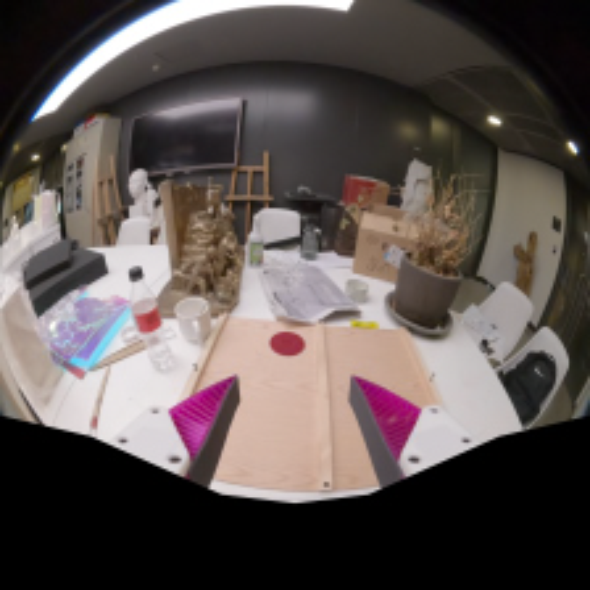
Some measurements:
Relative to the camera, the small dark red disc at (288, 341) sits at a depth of 23.0 in.
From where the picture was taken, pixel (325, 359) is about 20.3 in away.
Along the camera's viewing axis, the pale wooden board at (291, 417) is 15.5 in out.
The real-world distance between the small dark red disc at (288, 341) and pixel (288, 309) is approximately 5.1 in.
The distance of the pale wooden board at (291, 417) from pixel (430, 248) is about 23.7 in.
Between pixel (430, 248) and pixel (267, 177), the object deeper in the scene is pixel (267, 177).
